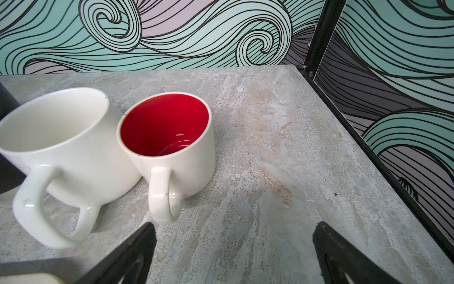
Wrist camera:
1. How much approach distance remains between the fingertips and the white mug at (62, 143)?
About 0.046 metres.
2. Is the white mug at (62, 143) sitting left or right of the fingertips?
left
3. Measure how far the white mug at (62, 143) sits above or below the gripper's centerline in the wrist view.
0.031 metres up.
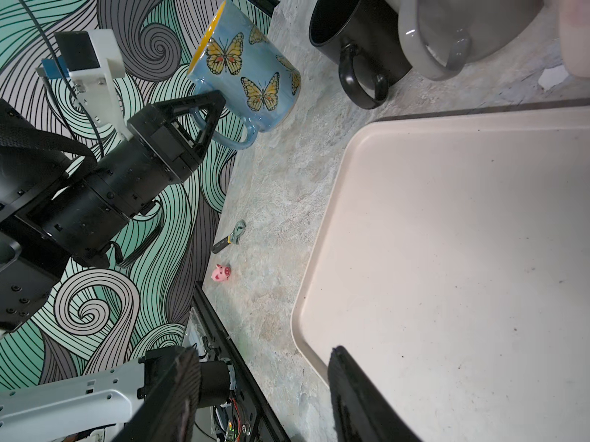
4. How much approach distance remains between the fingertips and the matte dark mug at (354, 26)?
About 0.223 metres.
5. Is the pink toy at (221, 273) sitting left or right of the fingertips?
left
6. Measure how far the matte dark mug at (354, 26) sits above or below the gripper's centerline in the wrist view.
0.134 metres up.
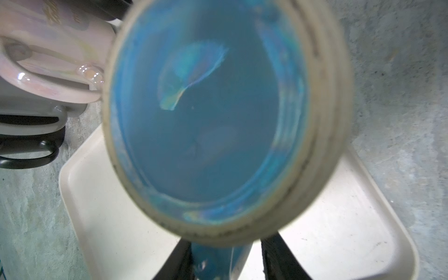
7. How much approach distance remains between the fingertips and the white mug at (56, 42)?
About 0.118 metres.
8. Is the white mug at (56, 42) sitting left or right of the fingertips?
left
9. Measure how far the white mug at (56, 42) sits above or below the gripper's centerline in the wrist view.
0.098 metres up.
